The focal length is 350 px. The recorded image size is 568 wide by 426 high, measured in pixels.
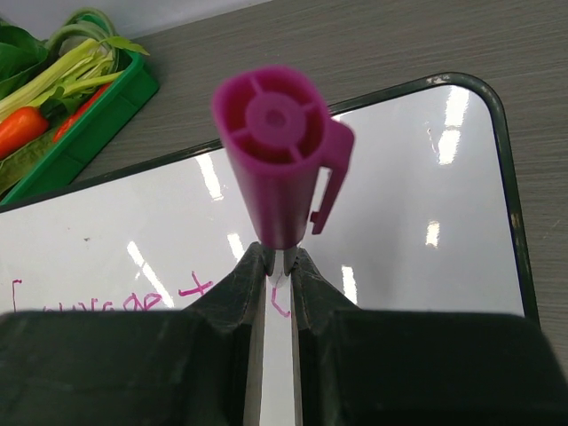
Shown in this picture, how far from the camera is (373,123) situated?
0.554 feet

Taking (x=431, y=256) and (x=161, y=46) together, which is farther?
(x=161, y=46)

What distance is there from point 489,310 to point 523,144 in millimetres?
209

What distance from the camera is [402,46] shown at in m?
0.393

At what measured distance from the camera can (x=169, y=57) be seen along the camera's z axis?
55.9 cm

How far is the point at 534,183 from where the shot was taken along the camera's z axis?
294 millimetres

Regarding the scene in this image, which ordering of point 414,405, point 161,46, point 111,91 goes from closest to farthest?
point 414,405 → point 111,91 → point 161,46

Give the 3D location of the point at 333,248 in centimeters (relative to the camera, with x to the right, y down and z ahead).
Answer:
(2.6, 1.9, 18.8)

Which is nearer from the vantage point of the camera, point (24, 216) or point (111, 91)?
point (24, 216)

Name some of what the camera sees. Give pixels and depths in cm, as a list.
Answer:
- magenta marker [280,169]: 5.7 cm

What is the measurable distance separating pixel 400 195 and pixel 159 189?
14.1 centimetres

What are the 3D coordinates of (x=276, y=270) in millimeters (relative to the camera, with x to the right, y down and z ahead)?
(-3, 21, 126)

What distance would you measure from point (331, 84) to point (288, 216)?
374 millimetres

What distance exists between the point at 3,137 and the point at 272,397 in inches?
20.73

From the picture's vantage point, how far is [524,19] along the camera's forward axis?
347 mm

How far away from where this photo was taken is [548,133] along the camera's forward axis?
30.3 cm

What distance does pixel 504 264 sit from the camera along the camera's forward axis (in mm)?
165

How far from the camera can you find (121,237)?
0.232 m
